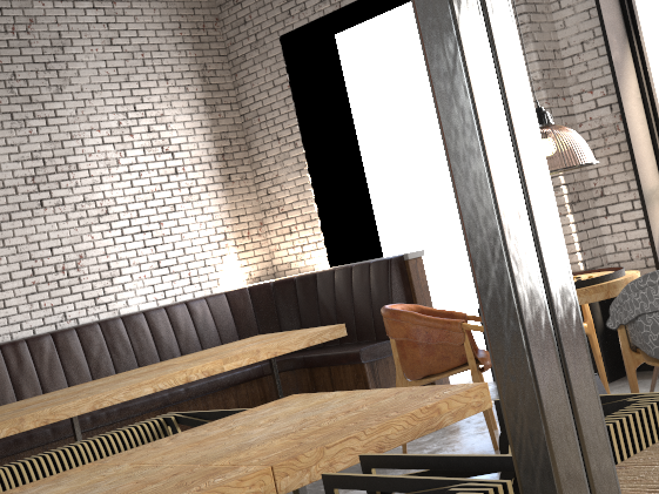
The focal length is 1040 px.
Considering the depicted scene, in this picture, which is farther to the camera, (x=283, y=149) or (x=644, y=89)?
(x=283, y=149)

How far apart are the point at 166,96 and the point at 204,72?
57 cm

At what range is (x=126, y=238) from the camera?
9067 mm

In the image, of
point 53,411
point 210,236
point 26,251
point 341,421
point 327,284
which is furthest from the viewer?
point 210,236

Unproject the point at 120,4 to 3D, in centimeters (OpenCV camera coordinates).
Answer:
(-191, -223, 940)

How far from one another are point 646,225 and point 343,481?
16.7 ft

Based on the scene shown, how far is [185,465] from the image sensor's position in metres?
3.20

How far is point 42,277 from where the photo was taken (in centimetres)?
845

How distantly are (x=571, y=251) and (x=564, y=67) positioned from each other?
1.35 m

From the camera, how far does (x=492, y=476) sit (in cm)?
540

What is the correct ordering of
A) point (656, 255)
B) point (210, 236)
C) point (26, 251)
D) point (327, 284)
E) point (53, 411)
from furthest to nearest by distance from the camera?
point (210, 236), point (327, 284), point (26, 251), point (656, 255), point (53, 411)

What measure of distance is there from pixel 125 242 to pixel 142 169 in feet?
2.34

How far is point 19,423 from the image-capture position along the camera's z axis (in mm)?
5781

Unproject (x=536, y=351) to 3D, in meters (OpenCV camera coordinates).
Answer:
(0.16, 0.08, 0.83)

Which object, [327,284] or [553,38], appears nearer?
[553,38]

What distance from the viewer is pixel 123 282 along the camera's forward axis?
898 cm

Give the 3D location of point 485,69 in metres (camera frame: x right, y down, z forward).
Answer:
(0.12, -0.14, 0.84)

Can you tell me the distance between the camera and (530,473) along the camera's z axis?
837 millimetres

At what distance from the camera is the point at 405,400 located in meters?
3.56

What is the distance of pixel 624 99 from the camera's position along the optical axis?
7.32 meters

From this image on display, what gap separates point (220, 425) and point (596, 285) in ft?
9.17

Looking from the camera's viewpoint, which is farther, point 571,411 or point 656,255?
point 656,255

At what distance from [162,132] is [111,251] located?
129 centimetres
